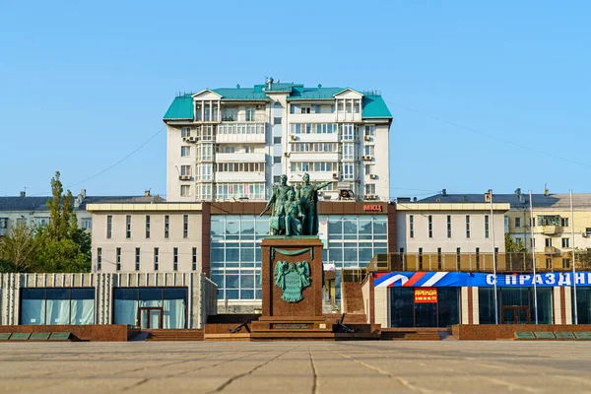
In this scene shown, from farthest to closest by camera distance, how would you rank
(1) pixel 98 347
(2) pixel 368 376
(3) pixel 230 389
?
(1) pixel 98 347 > (2) pixel 368 376 > (3) pixel 230 389

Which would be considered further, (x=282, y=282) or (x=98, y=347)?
(x=282, y=282)

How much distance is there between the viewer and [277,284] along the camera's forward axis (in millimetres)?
40812

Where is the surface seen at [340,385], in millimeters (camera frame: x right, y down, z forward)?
(450, 1893, 9516)

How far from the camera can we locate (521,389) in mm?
8656

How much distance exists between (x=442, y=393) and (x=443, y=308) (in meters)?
58.0

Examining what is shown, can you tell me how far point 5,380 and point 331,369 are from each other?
4.16 meters

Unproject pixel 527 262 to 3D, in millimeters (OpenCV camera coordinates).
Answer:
(16068, 4537, 65688)

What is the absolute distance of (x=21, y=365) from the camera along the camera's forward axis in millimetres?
14266

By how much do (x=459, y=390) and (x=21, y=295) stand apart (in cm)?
5939

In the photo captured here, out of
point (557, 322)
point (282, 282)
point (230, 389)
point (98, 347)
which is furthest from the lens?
point (557, 322)

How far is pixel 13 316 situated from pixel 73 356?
47126 mm

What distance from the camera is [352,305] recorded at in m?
71.9

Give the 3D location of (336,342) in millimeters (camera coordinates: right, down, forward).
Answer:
(1622, 5764, 37625)

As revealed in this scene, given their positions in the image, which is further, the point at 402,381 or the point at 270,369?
the point at 270,369

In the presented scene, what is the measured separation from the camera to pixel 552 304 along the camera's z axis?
214 feet

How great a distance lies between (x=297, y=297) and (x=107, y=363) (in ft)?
86.4

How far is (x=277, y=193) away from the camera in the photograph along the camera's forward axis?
144 feet

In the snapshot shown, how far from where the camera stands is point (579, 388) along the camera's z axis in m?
8.70

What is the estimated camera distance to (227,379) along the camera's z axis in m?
10.2

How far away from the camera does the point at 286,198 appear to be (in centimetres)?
4350

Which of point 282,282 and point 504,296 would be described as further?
point 504,296

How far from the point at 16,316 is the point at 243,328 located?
26493mm
